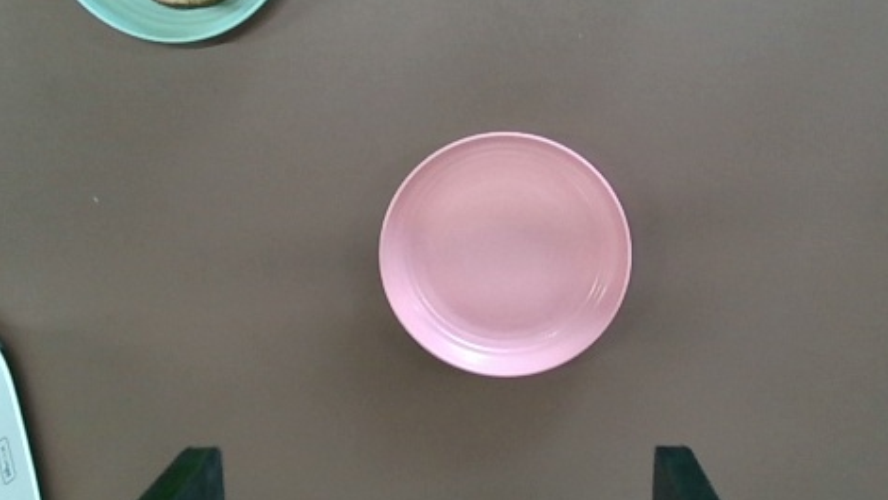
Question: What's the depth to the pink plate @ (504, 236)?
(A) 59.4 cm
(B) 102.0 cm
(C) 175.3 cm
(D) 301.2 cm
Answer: (A)

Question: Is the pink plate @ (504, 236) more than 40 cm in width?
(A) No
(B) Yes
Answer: (A)

